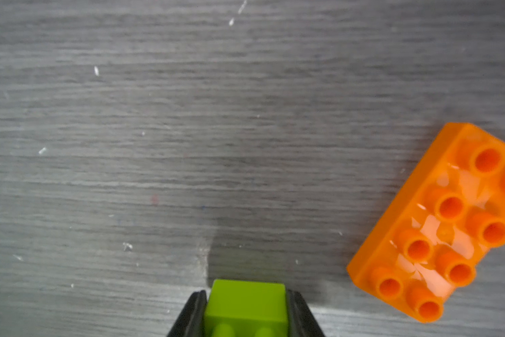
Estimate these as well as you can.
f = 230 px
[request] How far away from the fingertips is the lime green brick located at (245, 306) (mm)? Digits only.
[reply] 13
